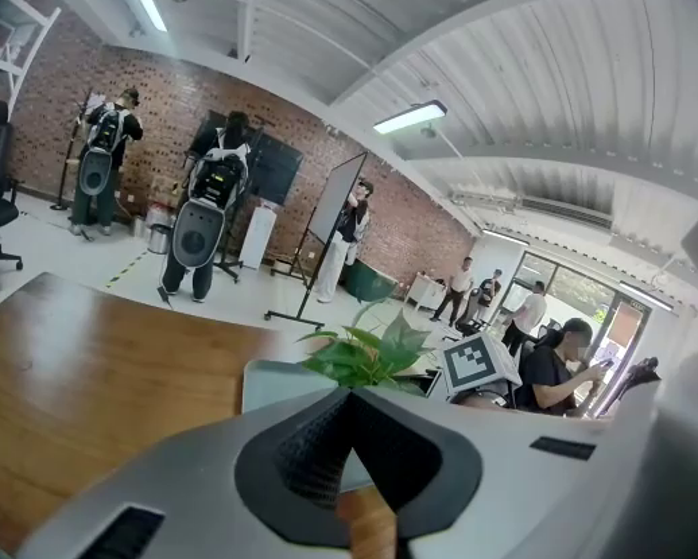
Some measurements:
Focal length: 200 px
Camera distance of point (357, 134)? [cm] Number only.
298
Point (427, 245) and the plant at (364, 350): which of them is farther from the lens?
point (427, 245)
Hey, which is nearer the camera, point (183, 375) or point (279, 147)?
point (183, 375)
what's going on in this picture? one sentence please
a gripper is held near a wooden table in a bright room where several people are standing around and someone is sitting and looking at a handheld device.
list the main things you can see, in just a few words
people, leafy plant, wooden table, whiteboard, screen, ceiling lights, gripper
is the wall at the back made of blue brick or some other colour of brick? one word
reddish
